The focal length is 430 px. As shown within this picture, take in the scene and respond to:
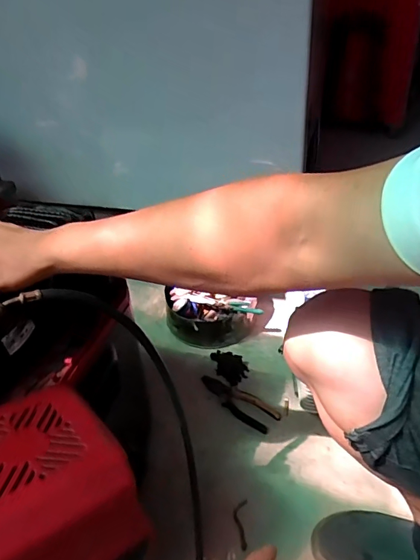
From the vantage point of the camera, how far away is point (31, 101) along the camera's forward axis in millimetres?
1463

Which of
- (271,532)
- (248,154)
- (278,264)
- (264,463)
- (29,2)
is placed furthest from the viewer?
(248,154)

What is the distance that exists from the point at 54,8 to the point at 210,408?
126.2 centimetres

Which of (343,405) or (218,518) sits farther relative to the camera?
(218,518)

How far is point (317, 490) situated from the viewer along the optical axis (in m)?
0.78

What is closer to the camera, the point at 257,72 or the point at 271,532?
the point at 271,532

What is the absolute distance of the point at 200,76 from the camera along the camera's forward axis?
1.54m

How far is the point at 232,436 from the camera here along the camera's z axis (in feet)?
2.86

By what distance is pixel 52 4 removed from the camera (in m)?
1.30

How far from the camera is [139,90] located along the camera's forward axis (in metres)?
1.62

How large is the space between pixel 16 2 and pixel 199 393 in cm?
126.0

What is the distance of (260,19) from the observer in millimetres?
1198

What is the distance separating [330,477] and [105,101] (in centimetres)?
151.9

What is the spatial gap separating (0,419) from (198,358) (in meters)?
0.65

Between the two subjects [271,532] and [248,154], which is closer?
[271,532]

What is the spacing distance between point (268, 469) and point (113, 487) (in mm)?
518

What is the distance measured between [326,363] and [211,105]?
4.726 ft

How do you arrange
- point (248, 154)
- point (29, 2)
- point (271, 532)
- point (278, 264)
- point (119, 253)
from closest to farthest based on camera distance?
point (278, 264), point (119, 253), point (271, 532), point (29, 2), point (248, 154)

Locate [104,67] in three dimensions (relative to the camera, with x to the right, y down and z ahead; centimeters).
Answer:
(-37.8, -76.4, 155.5)

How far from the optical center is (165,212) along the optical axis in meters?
0.38

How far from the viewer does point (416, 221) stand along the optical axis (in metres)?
0.25

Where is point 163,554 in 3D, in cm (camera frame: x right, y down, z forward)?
(-7.4, 44.2, 69.7)

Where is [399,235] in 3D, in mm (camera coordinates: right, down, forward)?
(114, -27, 260)
